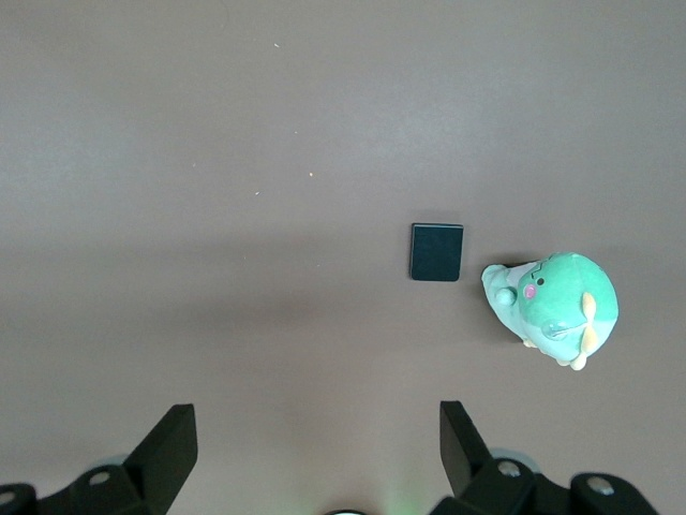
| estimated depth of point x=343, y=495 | 69.1 cm |
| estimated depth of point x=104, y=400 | 67.0 cm |
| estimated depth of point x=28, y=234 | 62.0 cm |
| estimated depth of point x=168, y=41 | 56.0 cm |
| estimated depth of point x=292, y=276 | 62.0 cm |
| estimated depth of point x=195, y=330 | 64.1 cm |
